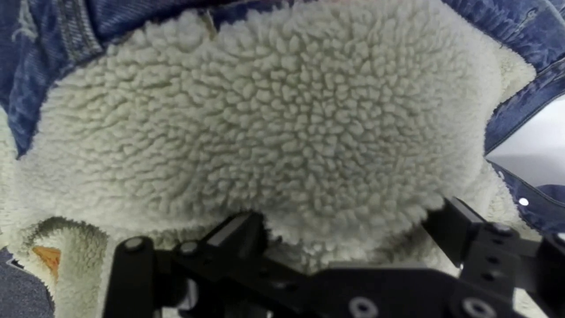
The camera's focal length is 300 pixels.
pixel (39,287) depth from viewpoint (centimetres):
143
